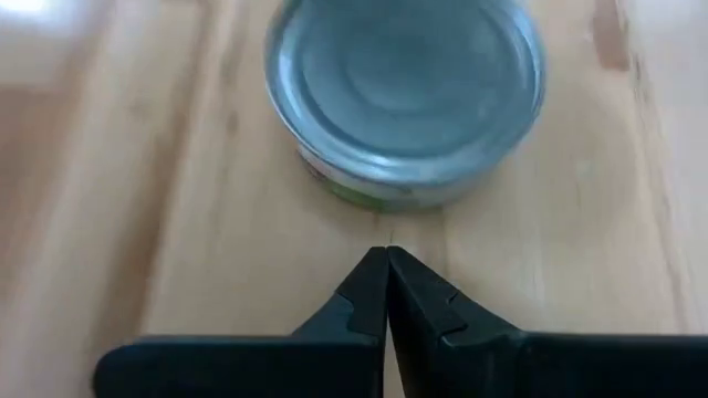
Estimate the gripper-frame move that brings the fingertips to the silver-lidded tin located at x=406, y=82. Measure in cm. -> Looks like 0.4 cm to the right, 5.3 cm up and 1.4 cm forward.
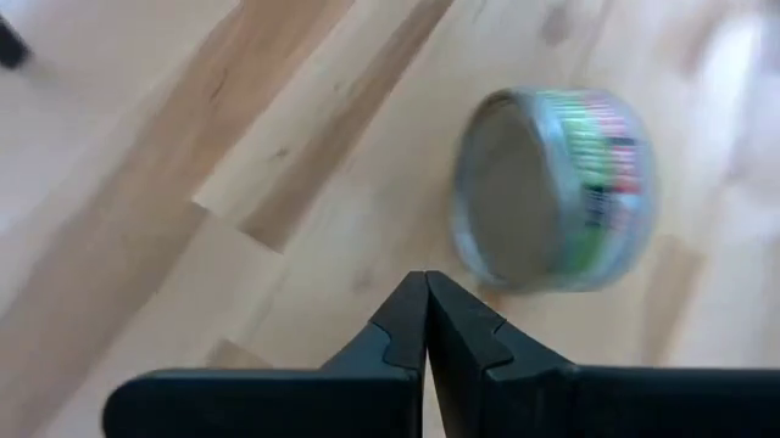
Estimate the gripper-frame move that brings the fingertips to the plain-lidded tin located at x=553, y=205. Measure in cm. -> Looks like 4.0 cm to the right, 1.8 cm up and 2.1 cm forward.
